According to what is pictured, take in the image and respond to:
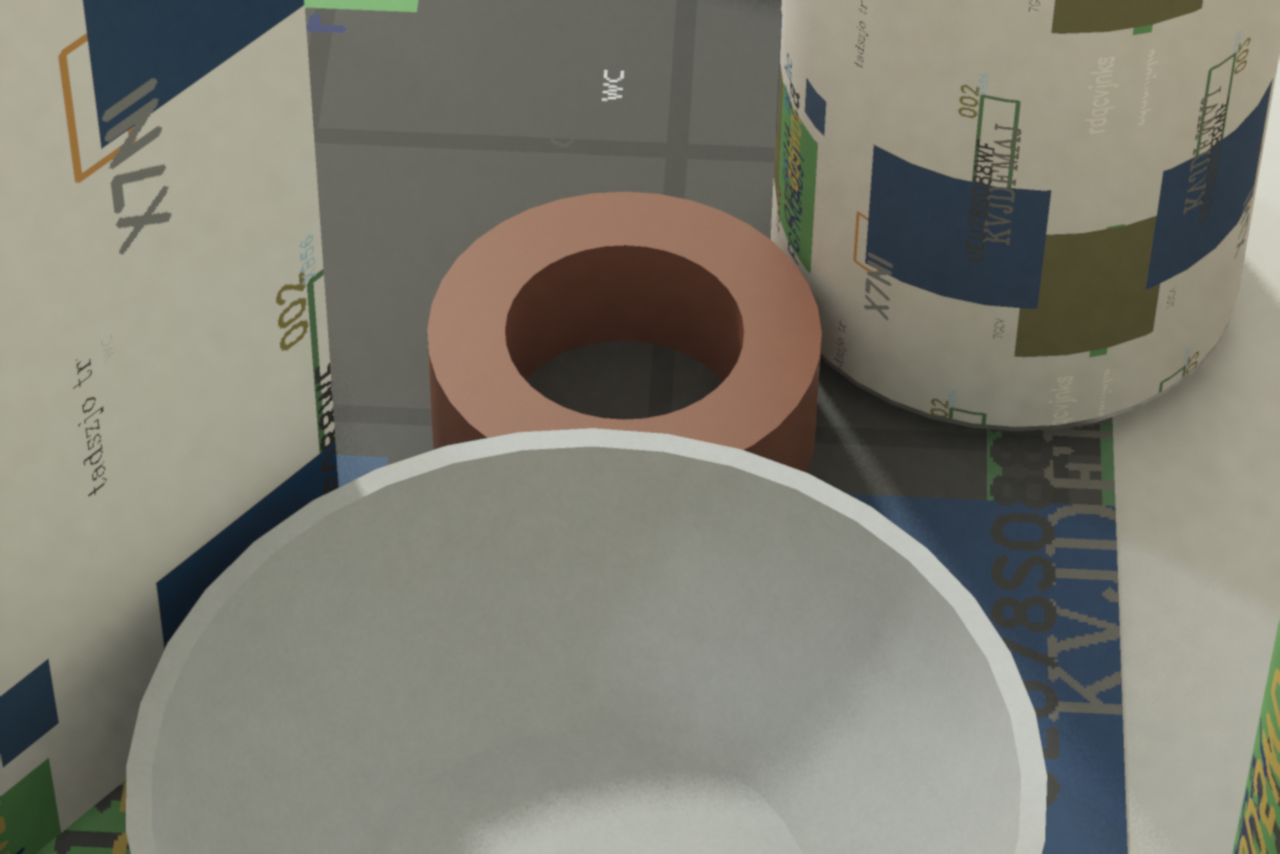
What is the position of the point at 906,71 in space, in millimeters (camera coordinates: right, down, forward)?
(33, -45, 505)

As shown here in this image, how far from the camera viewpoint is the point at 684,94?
596 mm

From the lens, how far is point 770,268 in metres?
0.55

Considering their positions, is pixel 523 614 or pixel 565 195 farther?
pixel 565 195

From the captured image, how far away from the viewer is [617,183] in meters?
0.58

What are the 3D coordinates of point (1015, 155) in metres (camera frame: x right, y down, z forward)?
(0.047, -0.034, 0.509)

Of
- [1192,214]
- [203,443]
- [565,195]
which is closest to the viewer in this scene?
[203,443]

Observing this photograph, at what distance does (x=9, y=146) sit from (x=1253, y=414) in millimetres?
202

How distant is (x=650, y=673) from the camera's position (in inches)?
20.19

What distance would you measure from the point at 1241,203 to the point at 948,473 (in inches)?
2.11

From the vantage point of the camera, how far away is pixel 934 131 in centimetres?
51.0

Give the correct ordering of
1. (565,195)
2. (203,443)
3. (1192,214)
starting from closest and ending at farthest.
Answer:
(203,443)
(1192,214)
(565,195)

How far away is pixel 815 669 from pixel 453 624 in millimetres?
46

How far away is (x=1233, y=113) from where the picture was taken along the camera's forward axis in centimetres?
51.7

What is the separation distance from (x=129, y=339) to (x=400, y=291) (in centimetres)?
11.2

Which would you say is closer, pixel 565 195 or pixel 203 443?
pixel 203 443

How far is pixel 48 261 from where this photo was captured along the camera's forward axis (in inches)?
17.32

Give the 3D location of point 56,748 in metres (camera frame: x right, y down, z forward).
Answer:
(-0.071, 0.039, 0.493)

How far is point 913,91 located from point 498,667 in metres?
0.09

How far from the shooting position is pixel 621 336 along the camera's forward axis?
1.845 ft

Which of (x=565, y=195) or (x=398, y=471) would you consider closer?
(x=398, y=471)

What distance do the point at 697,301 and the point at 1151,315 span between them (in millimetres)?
62

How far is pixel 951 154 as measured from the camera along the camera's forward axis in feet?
1.68
